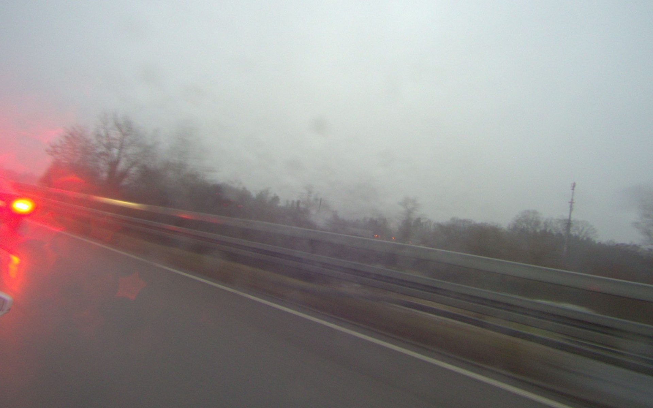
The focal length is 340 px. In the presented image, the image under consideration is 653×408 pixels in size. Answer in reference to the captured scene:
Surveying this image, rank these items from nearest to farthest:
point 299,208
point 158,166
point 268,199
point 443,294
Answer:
point 299,208 → point 268,199 → point 158,166 → point 443,294

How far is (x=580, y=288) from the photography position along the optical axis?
4.08 meters

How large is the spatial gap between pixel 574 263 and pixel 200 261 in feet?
24.2

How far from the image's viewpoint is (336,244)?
593 cm

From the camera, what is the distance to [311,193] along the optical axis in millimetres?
10666

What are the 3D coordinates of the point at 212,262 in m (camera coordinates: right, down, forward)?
(-2.83, 1.16, 8.21)

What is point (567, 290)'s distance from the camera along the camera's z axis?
4.09m

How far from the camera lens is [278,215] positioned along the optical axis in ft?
36.3

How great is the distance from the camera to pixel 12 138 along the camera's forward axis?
24.9ft

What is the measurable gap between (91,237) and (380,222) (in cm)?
899

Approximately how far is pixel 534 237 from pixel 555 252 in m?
2.16

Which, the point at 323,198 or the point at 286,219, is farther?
the point at 286,219

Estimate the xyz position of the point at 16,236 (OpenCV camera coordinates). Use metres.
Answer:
(-7.18, 0.53, 7.75)

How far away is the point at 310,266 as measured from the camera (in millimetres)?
5900

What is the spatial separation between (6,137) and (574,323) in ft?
192

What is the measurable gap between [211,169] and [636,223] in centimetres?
5503

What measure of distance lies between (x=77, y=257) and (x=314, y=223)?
601cm

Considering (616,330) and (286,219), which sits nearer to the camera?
(286,219)

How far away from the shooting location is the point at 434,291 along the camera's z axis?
179ft

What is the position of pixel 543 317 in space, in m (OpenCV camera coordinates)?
(30.69, 14.22, 47.72)

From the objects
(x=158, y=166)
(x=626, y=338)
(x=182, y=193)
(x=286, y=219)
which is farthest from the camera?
(x=626, y=338)

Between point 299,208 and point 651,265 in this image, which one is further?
point 651,265

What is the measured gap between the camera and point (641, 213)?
4500 cm
